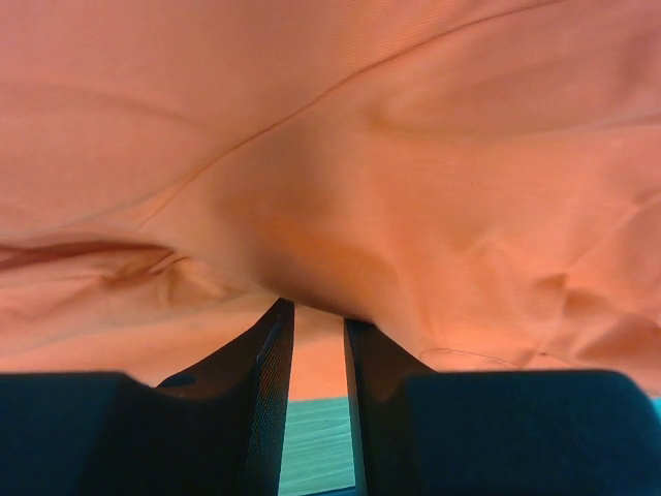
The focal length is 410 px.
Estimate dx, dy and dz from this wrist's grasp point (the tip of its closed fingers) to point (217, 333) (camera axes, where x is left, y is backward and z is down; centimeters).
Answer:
(3.9, -1.0, 1.3)

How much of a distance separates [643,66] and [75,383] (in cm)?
13.3

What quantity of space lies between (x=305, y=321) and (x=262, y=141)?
0.255 feet

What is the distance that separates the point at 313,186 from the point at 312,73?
3.1 cm

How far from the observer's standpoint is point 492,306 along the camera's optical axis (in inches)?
6.19

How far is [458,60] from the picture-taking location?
97 mm

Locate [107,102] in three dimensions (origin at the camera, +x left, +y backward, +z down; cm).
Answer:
(5.5, -9.7, -3.6)

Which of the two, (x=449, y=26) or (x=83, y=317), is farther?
(x=83, y=317)

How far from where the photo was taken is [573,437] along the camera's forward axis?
0.101 feet

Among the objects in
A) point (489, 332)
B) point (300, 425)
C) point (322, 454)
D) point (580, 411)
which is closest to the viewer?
point (580, 411)

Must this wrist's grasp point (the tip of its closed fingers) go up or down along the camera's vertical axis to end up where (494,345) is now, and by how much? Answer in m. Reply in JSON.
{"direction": "down", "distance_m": 0.022}

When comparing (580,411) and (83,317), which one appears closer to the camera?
(580,411)

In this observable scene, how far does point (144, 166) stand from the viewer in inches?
4.29

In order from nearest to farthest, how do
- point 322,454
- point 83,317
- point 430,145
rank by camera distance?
point 430,145
point 83,317
point 322,454

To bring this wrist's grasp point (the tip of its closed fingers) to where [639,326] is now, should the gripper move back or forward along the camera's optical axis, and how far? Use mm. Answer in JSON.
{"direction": "forward", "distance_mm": 23}

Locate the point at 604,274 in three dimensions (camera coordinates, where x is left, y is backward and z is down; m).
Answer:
(-0.104, -0.154, 0.009)

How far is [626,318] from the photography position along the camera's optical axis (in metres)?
0.169

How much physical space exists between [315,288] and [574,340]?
0.387ft

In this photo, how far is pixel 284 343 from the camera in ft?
0.403

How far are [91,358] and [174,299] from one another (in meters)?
0.060

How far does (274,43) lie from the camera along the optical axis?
0.304ft

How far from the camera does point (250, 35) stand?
0.298ft

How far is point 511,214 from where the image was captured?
130mm

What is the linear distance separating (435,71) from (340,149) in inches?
1.21

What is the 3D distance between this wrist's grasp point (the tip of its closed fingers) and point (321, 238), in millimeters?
31

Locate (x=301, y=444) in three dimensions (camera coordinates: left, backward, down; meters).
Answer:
(0.021, -0.257, 0.124)

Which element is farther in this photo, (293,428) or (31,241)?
(293,428)
